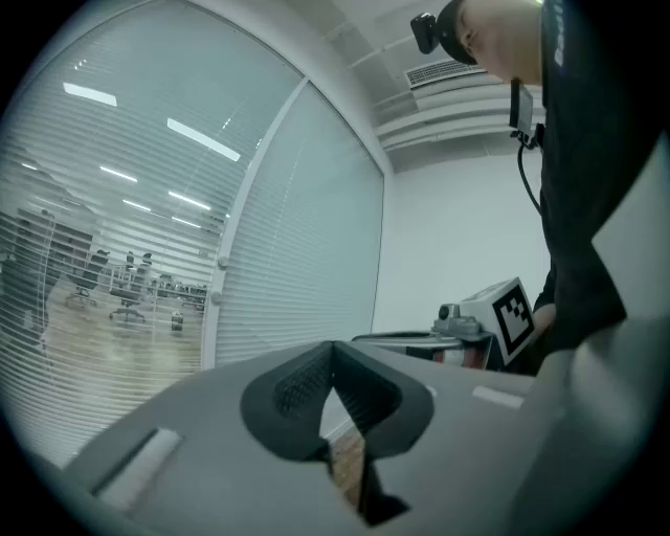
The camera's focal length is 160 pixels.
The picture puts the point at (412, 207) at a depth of 40.3 in.
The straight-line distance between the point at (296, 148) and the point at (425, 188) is 37.9 in.
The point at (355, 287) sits 30.9 in from the camera.
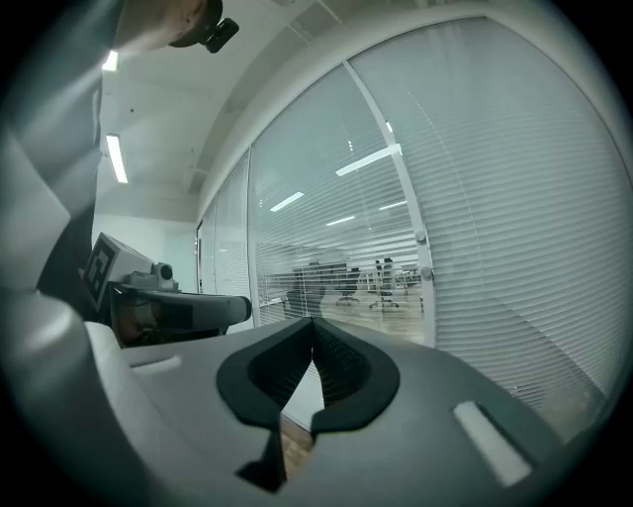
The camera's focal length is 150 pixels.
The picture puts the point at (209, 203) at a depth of 70.7 in.
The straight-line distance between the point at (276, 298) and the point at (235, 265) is 21.6 in.
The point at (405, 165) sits 14.4 in from the camera.
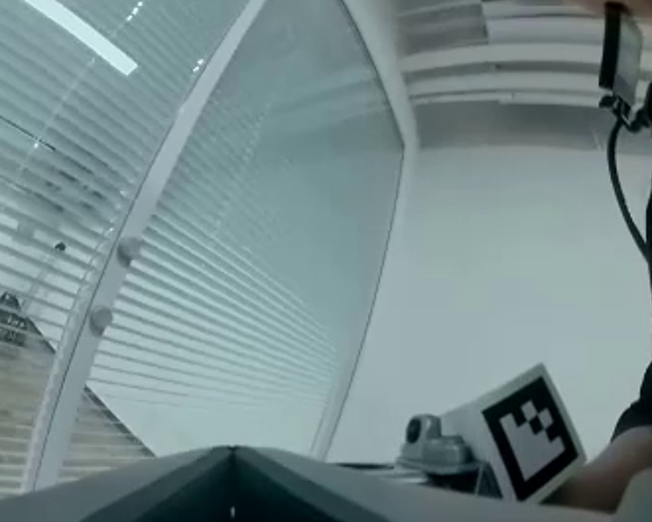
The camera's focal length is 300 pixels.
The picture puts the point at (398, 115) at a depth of 46.5 in.
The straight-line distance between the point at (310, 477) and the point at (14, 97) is 17.2 in.
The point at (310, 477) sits 2.8 in from the camera.
